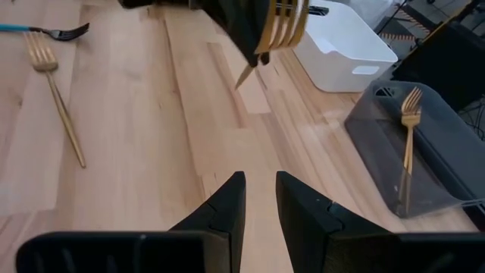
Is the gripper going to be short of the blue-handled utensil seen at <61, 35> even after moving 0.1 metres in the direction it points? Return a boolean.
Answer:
True
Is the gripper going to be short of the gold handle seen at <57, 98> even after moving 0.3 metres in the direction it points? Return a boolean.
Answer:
False
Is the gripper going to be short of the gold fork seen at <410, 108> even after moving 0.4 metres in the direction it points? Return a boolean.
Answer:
False
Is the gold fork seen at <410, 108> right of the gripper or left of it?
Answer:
right
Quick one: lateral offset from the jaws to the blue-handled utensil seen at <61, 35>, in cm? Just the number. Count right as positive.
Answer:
-28
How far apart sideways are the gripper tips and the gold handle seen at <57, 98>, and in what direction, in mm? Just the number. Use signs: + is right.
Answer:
-233
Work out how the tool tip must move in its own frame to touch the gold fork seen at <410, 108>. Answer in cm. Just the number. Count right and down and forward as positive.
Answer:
[26, 4, 29]
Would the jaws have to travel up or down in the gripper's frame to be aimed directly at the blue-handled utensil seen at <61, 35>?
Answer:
up
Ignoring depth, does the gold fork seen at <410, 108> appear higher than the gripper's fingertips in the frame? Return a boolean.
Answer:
True
